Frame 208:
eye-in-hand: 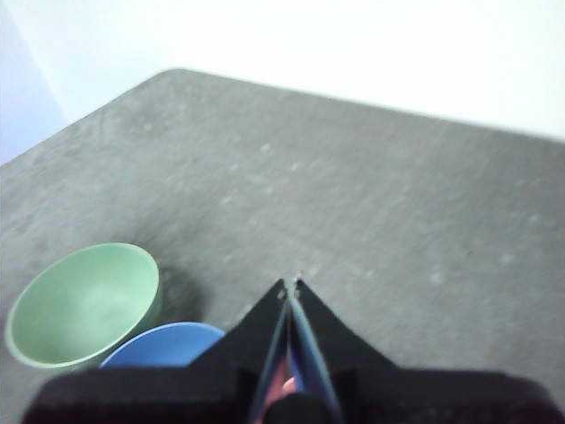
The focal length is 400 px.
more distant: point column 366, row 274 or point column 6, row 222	Point column 6, row 222.
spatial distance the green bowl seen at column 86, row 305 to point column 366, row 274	32.7 centimetres.
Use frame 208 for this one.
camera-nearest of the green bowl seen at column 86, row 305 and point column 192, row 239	The green bowl seen at column 86, row 305.
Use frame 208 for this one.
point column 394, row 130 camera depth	67.9 centimetres.
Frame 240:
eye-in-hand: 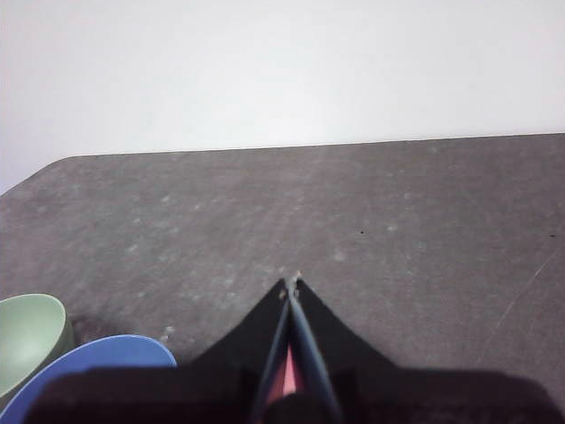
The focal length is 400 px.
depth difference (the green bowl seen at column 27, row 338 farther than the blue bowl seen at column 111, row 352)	8.2 centimetres.
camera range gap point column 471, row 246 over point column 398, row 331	7.9 centimetres.
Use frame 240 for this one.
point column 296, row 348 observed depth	10.9 centimetres.
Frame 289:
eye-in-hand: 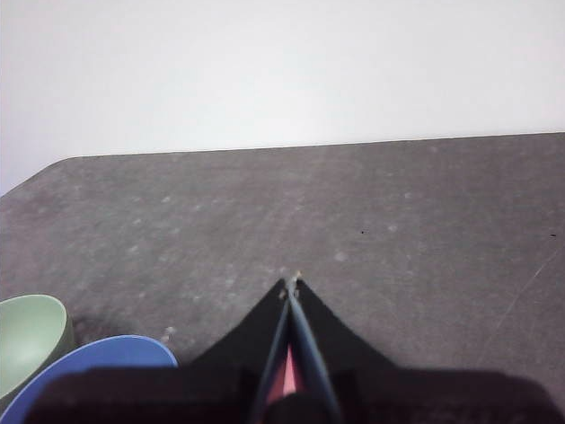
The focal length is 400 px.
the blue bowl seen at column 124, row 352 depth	37.9 centimetres.
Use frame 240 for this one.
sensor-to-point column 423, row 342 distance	38.7 centimetres.
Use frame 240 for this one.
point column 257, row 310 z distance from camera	10.5 centimetres.
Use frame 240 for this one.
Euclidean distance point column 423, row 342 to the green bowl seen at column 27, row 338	42.6 centimetres.
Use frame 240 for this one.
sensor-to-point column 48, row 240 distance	67.3 centimetres.
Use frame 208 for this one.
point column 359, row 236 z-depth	52.0 centimetres.
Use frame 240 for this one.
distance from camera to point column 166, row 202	71.0 centimetres.
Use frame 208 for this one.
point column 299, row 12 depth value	71.3 centimetres.
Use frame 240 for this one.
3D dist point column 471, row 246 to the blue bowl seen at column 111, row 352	40.6 centimetres.
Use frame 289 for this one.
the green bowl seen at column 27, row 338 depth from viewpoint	45.9 centimetres.
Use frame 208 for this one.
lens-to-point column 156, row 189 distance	64.0 centimetres.
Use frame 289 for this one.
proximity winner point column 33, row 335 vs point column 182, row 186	Point column 33, row 335.
